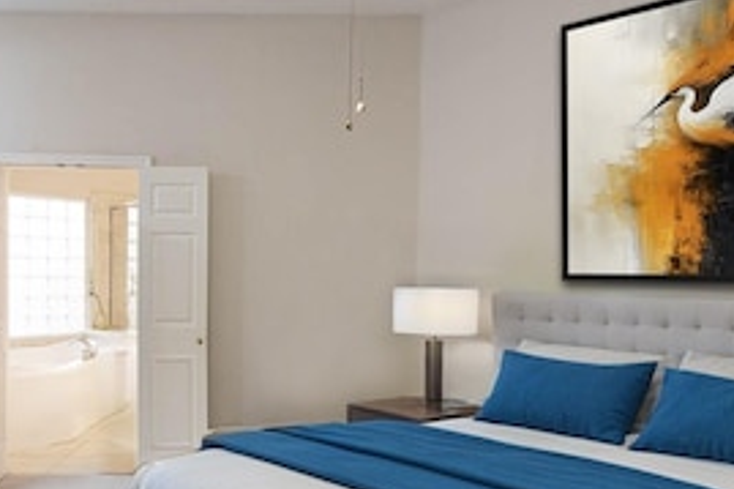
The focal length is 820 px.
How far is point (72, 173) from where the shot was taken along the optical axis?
7.87 meters

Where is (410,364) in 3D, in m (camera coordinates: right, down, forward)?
(0.26, 0.78, 5.27)

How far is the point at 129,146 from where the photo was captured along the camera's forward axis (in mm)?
5119

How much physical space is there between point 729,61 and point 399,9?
204cm

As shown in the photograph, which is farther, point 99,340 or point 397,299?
point 99,340

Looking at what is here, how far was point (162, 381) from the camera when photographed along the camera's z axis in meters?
4.93

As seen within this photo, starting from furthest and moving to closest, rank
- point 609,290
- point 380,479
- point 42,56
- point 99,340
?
point 99,340, point 42,56, point 609,290, point 380,479

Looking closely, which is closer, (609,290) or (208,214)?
(609,290)

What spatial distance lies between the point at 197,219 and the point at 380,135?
4.19 feet

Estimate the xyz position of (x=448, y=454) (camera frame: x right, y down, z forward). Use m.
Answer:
(0.30, 0.79, 3.06)

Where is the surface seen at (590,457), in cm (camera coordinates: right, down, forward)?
(85, 83, 320)

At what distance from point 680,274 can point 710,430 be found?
96 centimetres

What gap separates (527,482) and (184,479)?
1200 mm

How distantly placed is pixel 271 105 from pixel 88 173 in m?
3.46

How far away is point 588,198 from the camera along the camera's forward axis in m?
4.32

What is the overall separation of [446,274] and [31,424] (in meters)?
3.50

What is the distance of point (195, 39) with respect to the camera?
518 cm

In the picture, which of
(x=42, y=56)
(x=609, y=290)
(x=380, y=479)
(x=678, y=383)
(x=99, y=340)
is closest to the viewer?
(x=380, y=479)

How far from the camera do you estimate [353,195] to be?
523 cm

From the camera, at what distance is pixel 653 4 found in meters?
4.11

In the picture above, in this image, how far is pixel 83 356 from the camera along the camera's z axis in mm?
7172

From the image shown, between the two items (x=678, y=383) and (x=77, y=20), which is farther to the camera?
(x=77, y=20)

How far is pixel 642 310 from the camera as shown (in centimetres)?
403
